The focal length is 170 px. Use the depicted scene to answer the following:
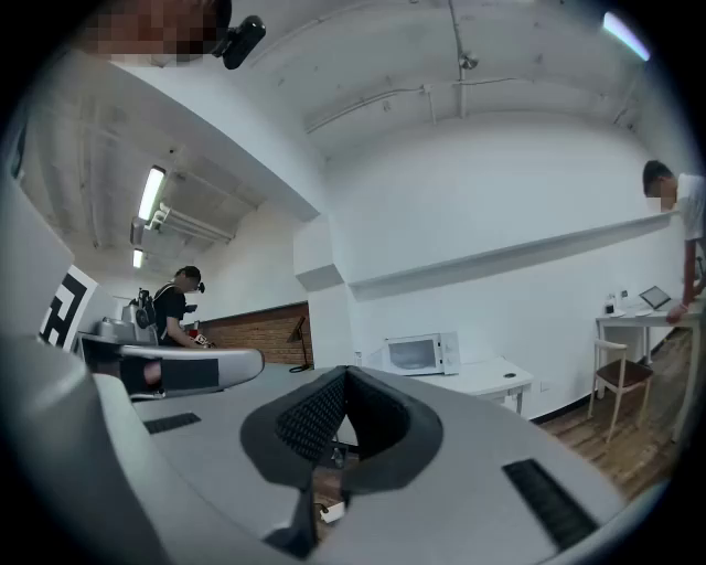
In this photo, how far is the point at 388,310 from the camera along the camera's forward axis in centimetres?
138.5

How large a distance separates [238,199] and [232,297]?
144.7 centimetres

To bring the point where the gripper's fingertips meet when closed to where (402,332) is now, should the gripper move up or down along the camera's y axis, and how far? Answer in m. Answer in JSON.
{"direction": "down", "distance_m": 0.372}

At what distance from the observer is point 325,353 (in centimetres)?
132.2

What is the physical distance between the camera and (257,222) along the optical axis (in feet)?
7.176

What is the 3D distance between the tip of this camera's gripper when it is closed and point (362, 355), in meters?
0.682

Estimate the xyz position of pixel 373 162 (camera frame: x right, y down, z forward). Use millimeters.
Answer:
(213, -1234, 1519)

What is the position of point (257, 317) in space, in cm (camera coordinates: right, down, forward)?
(-125.9, 47.9, 200.3)

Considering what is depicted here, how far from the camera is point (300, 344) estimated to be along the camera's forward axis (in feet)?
5.470

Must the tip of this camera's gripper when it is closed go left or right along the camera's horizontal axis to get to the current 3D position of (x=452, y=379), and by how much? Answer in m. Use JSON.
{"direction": "right", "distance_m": 0.555}

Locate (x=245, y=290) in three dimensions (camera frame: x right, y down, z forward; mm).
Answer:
(-1420, 129, 1979)

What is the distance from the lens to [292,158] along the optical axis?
3.900ft

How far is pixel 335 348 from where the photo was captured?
51.03 inches

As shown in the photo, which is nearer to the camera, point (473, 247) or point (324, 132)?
point (473, 247)

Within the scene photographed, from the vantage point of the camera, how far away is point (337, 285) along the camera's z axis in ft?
4.603

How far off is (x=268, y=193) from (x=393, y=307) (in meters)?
1.363

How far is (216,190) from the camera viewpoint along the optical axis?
1767mm

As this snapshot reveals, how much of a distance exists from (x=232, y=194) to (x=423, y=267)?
2.627 meters

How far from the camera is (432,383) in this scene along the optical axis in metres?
0.758

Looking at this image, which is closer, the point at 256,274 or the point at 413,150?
the point at 413,150

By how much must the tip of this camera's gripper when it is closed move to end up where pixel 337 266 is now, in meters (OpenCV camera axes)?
(-0.119, -0.168, 1.200)

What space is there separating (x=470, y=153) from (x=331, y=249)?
62.89 inches

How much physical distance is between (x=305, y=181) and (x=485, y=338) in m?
1.959

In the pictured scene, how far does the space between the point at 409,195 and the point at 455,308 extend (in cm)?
100.9

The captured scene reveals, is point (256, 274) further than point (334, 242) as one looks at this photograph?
Yes

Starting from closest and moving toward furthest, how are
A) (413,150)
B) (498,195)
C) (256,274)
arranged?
(498,195) < (413,150) < (256,274)

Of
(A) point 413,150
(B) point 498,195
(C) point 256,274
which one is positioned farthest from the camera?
(C) point 256,274
